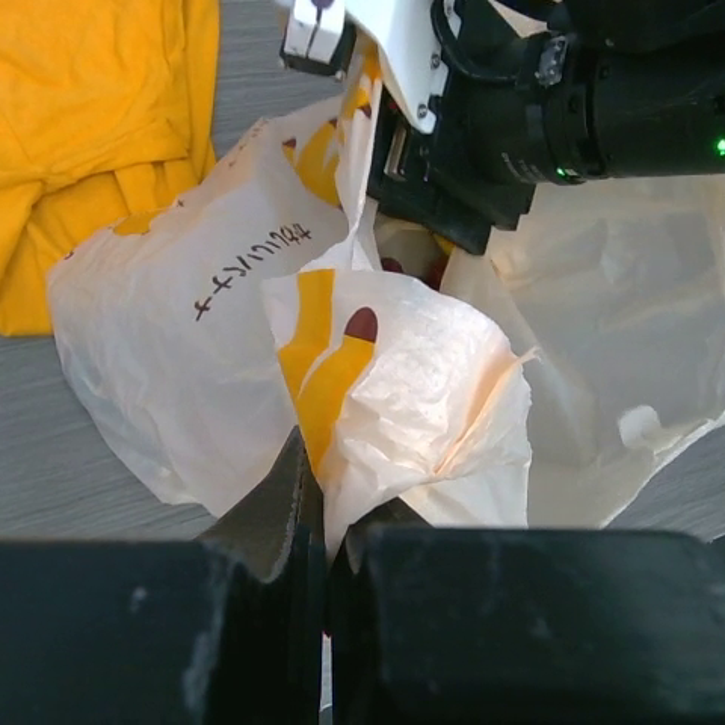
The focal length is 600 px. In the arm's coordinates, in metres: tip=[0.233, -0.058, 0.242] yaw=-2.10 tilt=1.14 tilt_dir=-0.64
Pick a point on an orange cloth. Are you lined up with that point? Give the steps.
Orange cloth: pixel (18, 127)
Spot straight below the gripper: (323, 438)
Gap right in the picture ≈ -0.145 m
Gap up in the picture ≈ 0.215 m
Picture right, in the arm's axes = (cos(yaw), sin(yaw)) = (cos(-2.10), sin(-2.10)) = (-0.505, -0.863)
Picture up, in the arm's axes = (-sin(yaw), cos(yaw)) = (0.863, -0.505)
Move = gap right × picture right + gap up × picture up = -0.145 × (-0.505, -0.863) + 0.215 × (0.863, -0.505) = (0.259, 0.017) m
Target = tip + move = (0.233, -0.058) + (0.259, 0.017) = (0.492, -0.041) m
Length of the move = √(0.259² + 0.017²) = 0.260 m
Lined up (within 0.02 m)? 0.260 ≥ 0.02, so no
